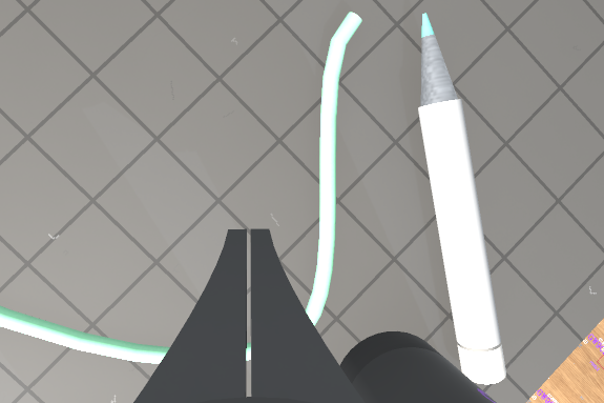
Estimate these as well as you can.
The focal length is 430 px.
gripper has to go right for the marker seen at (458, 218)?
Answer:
Yep.
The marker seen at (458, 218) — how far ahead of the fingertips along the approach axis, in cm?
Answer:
3 cm.
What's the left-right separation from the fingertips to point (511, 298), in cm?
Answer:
10 cm to the right.
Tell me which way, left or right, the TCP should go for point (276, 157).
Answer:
Right.
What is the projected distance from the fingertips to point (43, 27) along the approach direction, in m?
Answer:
0.06 m.
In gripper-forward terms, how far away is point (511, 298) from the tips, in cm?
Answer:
3 cm.
